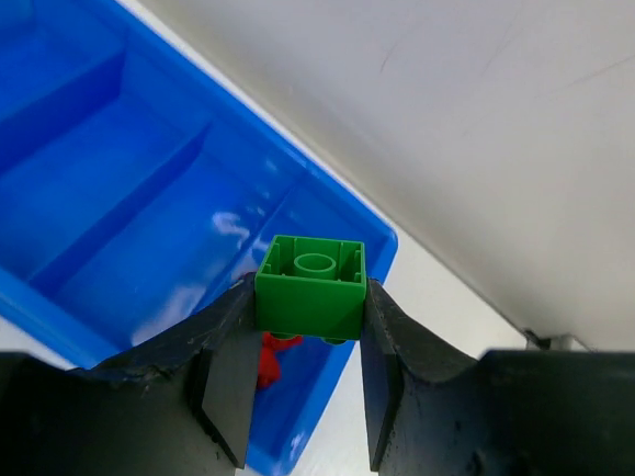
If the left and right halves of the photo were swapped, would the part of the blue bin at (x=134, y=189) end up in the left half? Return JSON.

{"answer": "no"}

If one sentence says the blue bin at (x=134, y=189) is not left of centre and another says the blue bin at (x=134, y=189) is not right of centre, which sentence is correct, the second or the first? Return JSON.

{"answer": "the second"}

